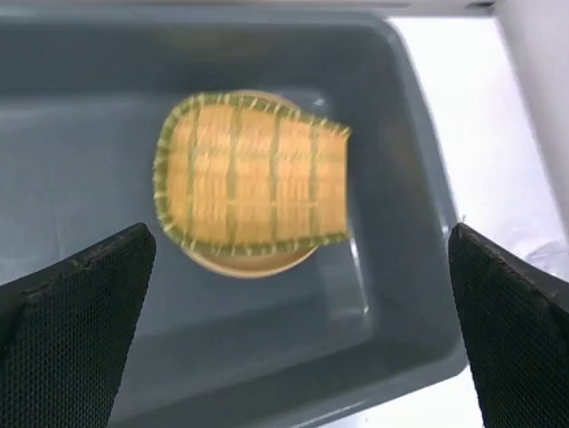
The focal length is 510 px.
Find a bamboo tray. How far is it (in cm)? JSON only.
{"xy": [251, 190], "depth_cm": 55.6}
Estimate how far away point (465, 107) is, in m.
0.779
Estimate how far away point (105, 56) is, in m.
0.465
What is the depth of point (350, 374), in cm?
48.3
